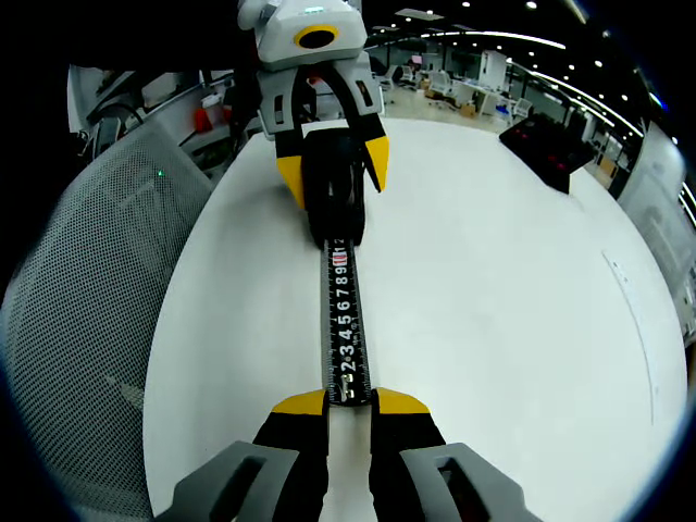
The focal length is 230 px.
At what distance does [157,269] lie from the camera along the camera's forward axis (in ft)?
0.614

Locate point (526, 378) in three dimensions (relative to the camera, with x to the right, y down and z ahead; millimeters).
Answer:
(128, 75, 118)

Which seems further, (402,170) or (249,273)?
(402,170)

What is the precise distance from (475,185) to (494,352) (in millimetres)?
223

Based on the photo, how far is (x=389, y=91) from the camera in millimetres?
3188

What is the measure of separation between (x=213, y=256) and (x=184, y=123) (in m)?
1.097

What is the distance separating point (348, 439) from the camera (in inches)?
4.22

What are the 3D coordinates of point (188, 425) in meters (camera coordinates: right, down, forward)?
(-0.110, 0.102, 0.103)

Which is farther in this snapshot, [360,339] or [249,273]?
[249,273]

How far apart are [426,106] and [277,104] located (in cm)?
389.1

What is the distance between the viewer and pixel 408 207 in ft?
0.732

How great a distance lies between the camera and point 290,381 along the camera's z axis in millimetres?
128

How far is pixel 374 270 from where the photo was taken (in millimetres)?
177

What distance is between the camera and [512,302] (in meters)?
0.155

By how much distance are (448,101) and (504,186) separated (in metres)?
4.062

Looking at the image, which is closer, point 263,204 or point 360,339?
point 360,339

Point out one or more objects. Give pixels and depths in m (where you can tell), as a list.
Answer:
- black tape measure case (333, 188): 0.162 m
- grey mesh chair (98, 283)
- black tablet (549, 135)

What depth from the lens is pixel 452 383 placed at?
0.407ft
